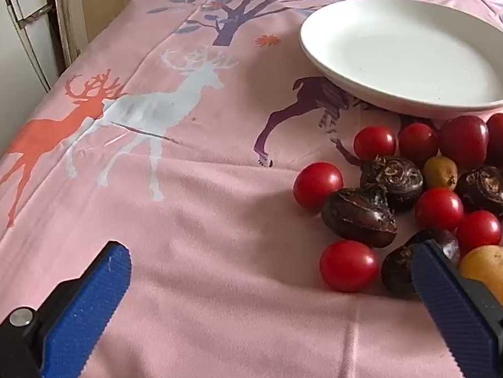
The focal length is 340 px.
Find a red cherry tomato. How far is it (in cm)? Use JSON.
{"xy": [348, 264], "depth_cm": 16.4}
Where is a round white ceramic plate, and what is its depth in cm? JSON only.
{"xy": [410, 57], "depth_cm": 35.1}
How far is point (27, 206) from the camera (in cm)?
22.7
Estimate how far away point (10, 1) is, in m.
1.00
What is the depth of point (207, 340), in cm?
15.5
